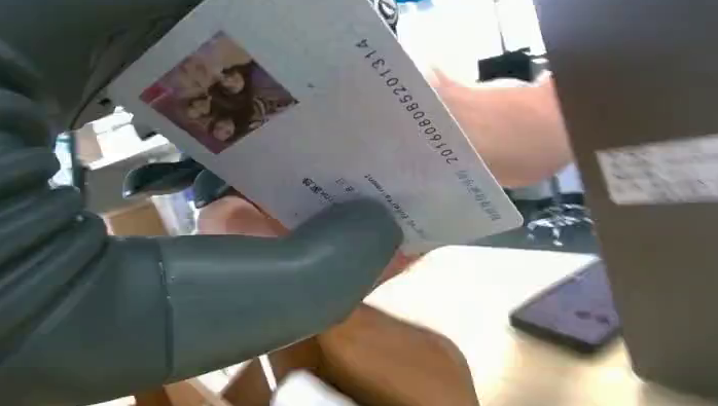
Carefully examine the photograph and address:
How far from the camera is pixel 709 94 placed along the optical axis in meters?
0.168

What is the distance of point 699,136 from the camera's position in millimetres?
177

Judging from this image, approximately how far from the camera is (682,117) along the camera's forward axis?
17.8 cm

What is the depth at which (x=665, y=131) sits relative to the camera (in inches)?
7.32

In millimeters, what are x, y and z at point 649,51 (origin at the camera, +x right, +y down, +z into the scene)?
(120, -63, 176)

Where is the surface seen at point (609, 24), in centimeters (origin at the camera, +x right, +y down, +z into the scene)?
(10.7, -7.6, 18.1)

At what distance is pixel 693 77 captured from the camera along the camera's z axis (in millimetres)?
169

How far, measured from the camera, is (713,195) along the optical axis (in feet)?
0.606

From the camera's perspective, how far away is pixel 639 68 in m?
0.181

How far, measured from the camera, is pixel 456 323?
390 millimetres

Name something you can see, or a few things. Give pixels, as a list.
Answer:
- white ID card [314,114]
